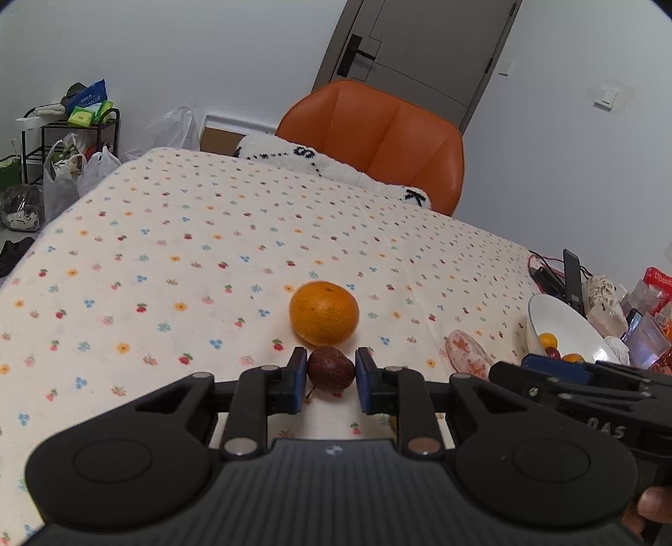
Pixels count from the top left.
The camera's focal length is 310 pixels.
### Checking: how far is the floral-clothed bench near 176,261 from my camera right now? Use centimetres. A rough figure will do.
21 centimetres.

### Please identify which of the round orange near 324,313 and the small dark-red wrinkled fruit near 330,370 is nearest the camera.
The small dark-red wrinkled fruit.

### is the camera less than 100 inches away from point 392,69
Yes.

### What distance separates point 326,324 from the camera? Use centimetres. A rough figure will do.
18 centimetres.

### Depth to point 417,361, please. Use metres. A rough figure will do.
0.22 metres.

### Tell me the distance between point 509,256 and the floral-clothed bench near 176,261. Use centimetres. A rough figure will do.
50 centimetres.

